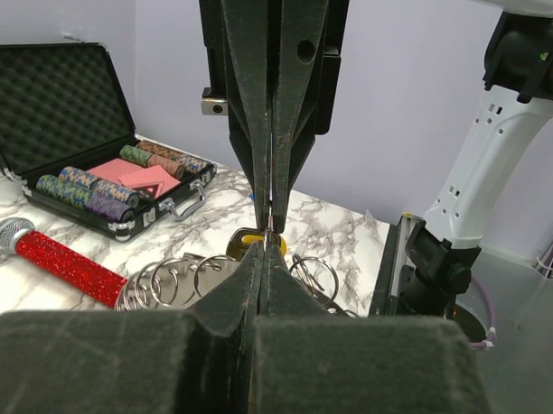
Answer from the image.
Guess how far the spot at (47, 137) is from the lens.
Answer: Roughly 64.0 cm
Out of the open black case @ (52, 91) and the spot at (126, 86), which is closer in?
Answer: The open black case @ (52, 91)
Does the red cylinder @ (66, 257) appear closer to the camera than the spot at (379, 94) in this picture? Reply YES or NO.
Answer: YES
